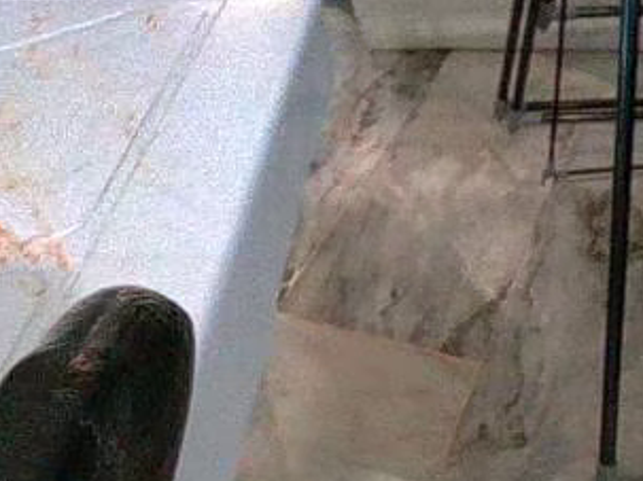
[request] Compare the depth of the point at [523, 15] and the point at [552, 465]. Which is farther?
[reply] The point at [523, 15]
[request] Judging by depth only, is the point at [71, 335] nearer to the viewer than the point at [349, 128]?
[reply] Yes
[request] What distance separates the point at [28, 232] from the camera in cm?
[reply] About 20.6cm
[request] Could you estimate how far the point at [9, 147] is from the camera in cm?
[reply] About 23.7cm
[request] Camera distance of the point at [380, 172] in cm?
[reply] About 133.5cm
